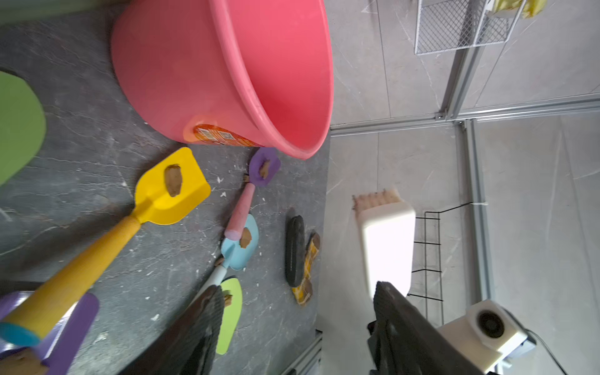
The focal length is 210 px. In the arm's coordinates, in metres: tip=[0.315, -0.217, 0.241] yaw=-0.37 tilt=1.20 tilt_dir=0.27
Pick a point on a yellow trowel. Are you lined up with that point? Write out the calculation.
Yellow trowel: at (172, 189)
Spot straight below the gripper: (97, 257)
Error right in the image: about 0.075 m
Error up in the image: about 0.059 m
Image right, in the arm's axes = (cos(yaw), sin(yaw)) = (cos(-0.37), sin(-0.37)) = (0.932, -0.362)
Image up, in the arm's axes = (-sin(yaw), cos(yaw)) = (0.362, 0.932)
Move = error right * image right + error up * image up = 0.075 * (0.932, -0.362) + 0.059 * (0.362, 0.932) = (0.091, 0.028) m
New position = tip + move = (0.315, -0.217) + (0.091, 0.028) = (0.406, -0.189) m
Length of the move = sqrt(0.091^2 + 0.028^2) = 0.095 m
Lined up (within 0.02 m)? 0.095 >= 0.02, so no
